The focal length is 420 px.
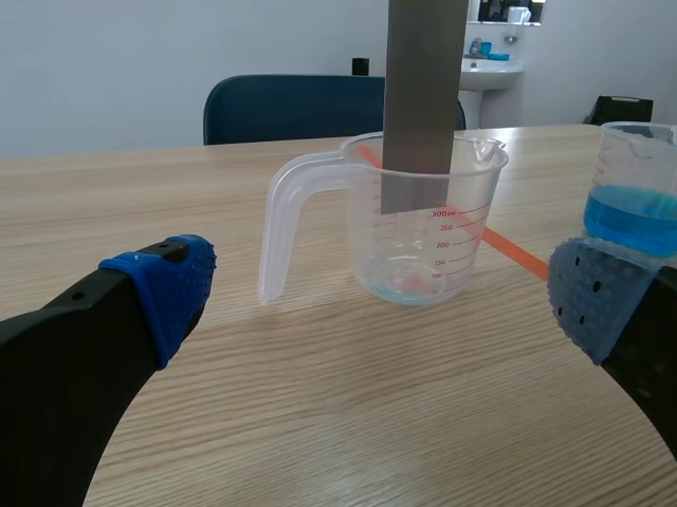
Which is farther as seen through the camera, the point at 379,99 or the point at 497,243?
the point at 379,99

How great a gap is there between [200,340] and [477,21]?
9.178ft

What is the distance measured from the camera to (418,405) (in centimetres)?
18.6

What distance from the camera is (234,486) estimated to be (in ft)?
0.493

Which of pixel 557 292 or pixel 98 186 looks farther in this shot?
pixel 98 186

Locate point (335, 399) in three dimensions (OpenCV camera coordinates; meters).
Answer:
(-0.003, 0.063, 0.188)

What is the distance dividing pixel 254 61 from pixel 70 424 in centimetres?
165.8

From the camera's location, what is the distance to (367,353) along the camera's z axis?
0.708 ft

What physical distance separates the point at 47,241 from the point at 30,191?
0.129m

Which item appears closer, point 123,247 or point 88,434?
point 88,434

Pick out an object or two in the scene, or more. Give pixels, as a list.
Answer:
- beaker (407, 233)
- plate (423, 100)

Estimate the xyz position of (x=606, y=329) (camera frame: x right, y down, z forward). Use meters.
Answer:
(0.056, 0.014, 0.087)

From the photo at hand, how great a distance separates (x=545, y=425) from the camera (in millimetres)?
179

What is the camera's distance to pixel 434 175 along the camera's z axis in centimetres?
19.3

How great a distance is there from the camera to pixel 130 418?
17.4 cm

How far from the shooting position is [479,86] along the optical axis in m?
2.257

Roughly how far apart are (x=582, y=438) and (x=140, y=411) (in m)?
0.188

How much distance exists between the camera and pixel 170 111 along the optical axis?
1.406 m
